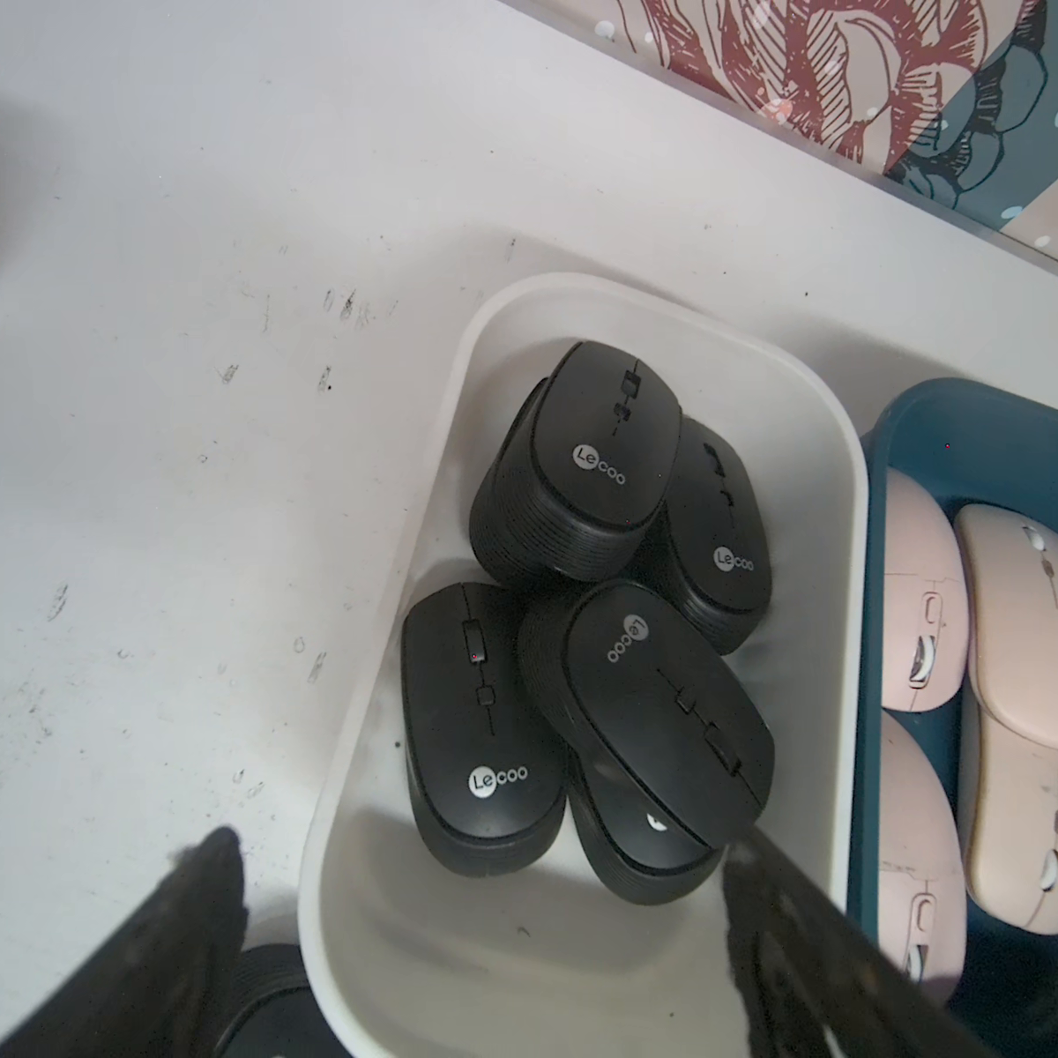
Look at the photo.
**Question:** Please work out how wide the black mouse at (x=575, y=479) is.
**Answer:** 5.9 centimeters

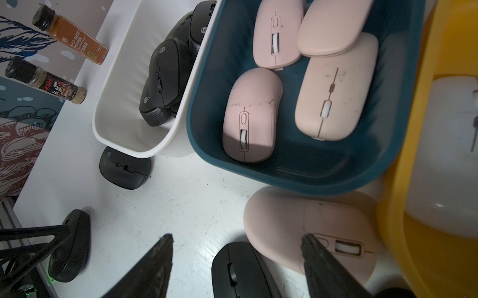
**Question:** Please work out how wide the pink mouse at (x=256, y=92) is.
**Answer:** 5.4 centimeters

